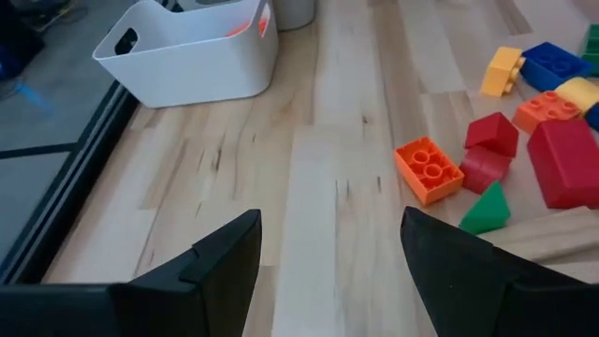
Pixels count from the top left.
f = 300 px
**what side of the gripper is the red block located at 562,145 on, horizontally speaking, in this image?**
right

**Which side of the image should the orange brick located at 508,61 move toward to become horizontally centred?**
left

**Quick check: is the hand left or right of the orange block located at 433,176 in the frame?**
left

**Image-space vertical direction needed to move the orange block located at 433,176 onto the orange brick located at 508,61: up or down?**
up

